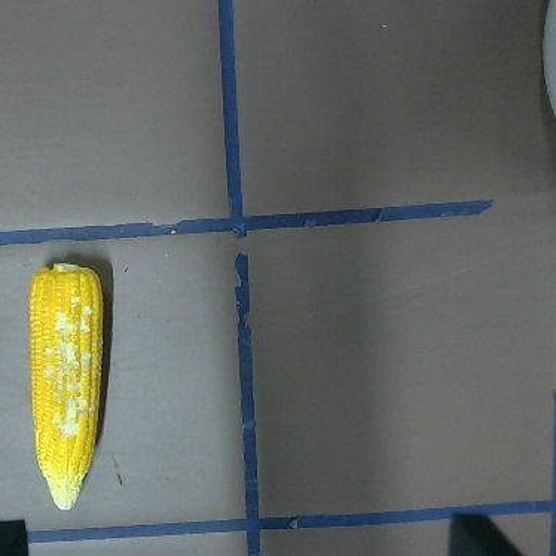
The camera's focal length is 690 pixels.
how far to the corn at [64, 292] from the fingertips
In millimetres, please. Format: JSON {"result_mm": 326}
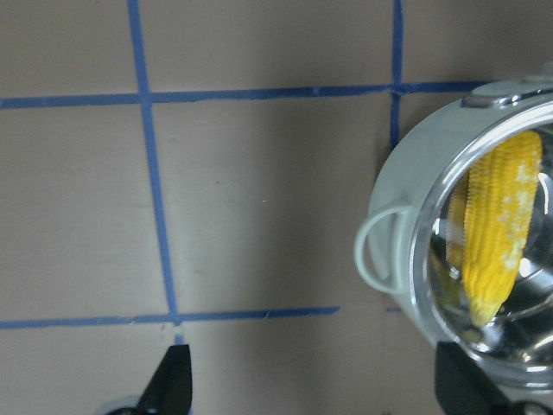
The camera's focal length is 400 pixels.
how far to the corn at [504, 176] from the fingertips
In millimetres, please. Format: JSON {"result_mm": 267}
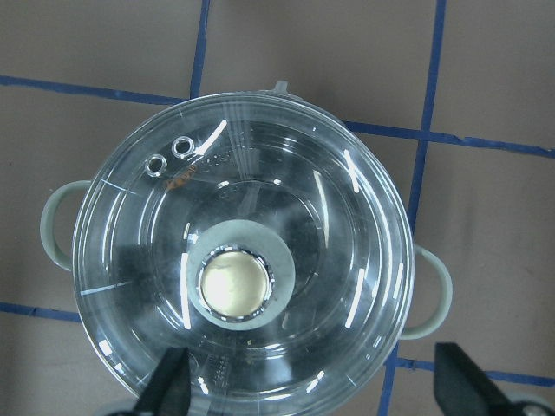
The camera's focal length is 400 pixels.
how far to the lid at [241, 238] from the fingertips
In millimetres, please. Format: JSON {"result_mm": 85}
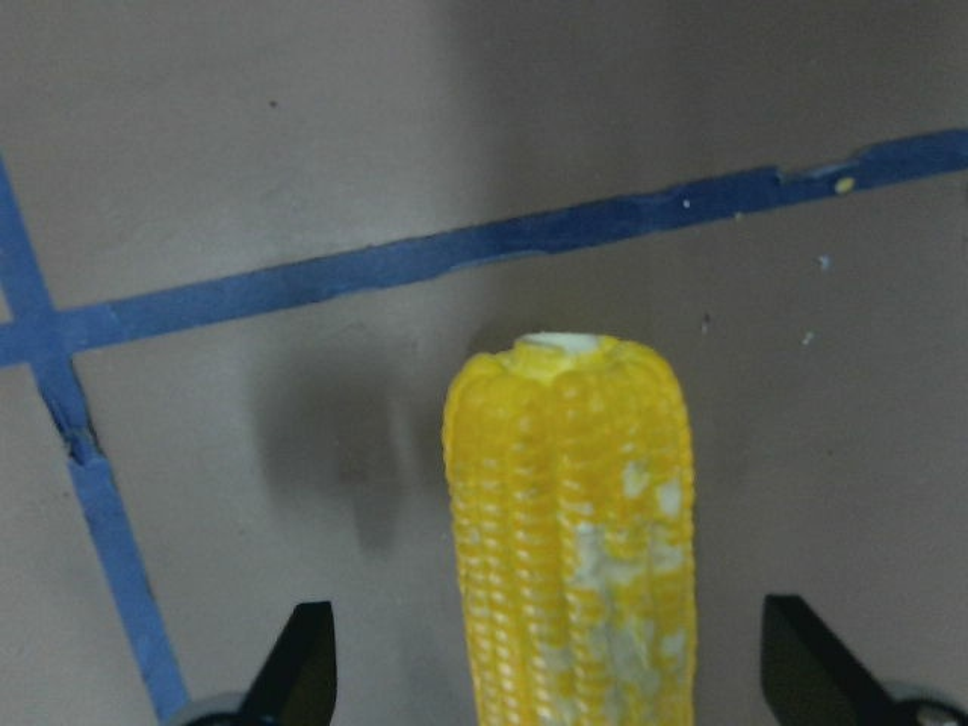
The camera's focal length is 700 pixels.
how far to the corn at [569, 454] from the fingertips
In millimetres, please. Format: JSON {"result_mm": 50}
